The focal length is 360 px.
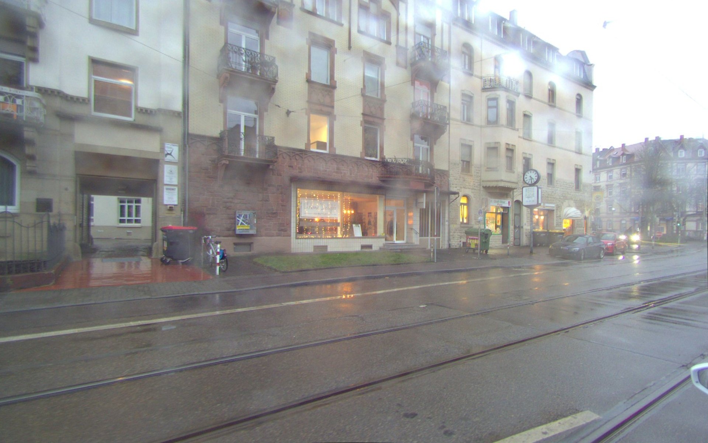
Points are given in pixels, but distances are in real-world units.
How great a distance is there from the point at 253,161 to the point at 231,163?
0.96 metres

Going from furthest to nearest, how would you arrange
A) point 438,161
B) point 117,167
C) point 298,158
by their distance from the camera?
point 438,161 > point 298,158 > point 117,167

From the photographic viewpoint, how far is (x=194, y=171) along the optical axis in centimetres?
1559

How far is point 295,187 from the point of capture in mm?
18231

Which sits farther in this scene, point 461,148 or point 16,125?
point 461,148

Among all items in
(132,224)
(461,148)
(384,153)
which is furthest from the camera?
(132,224)

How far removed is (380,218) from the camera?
21.4 m

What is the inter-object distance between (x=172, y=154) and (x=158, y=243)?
3571 millimetres

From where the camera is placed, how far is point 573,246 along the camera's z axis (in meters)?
21.4

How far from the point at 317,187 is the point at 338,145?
2567mm

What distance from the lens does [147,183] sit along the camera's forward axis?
60.7ft

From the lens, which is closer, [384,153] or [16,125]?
[16,125]

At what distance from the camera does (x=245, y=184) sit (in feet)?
55.2

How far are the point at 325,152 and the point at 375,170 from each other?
3419 millimetres

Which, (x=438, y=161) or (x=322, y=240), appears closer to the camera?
(x=322, y=240)

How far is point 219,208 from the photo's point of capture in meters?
16.2

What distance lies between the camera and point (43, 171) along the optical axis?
1255 centimetres

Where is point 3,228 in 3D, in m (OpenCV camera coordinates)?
(-11.69, 0.15, 12.02)

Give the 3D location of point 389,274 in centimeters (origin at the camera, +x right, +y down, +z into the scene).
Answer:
(113, 163, 1228)

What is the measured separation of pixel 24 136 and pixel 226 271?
7.93 m

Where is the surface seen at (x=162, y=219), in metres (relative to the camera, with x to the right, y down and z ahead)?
(-7.84, -0.20, 14.67)

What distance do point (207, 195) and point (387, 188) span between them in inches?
403

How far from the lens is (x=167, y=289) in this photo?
8.56 m
